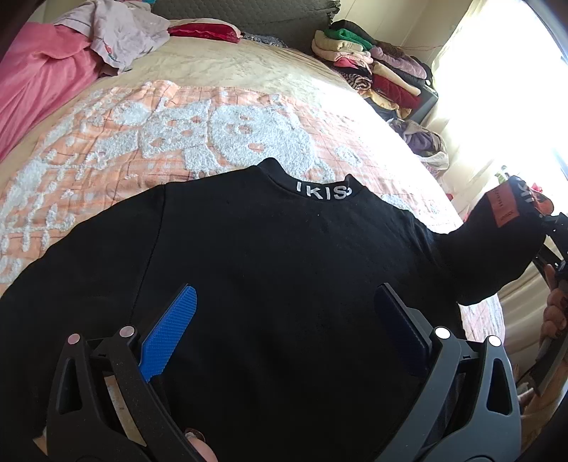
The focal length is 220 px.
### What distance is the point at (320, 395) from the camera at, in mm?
about 133mm

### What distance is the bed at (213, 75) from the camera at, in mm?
about 468mm

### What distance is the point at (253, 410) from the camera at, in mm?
about 113mm

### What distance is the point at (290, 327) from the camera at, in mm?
about 166mm

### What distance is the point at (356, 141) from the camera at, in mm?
about 477mm

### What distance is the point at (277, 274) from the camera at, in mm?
about 189mm

